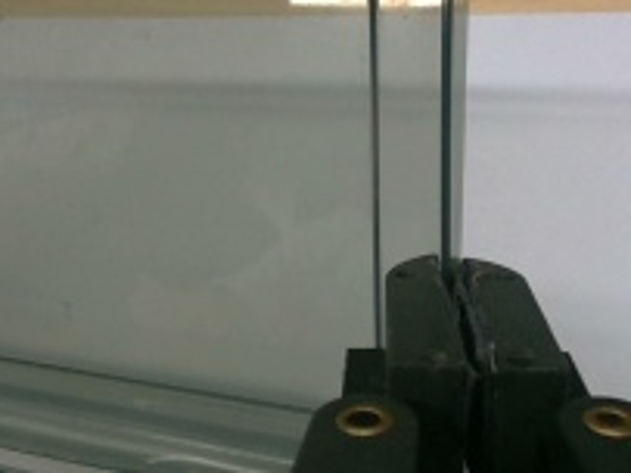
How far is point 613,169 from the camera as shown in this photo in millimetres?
187

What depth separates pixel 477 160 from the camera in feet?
0.669

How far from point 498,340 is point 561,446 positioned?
0.054ft

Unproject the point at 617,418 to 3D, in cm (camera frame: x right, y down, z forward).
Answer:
(3.2, 1.9, 6.7)

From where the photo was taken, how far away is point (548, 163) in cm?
19.5

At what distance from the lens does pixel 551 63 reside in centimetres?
22.1

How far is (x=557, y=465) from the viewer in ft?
0.221

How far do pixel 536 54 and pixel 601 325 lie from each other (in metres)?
0.107

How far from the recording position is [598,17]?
22.8 cm

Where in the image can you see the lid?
(51, 182)

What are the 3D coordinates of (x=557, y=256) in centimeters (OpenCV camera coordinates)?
(6.5, 0.5, 17.5)

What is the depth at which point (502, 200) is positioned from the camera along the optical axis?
192 mm

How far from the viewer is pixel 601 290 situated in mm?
165

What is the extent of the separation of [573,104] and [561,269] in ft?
0.207
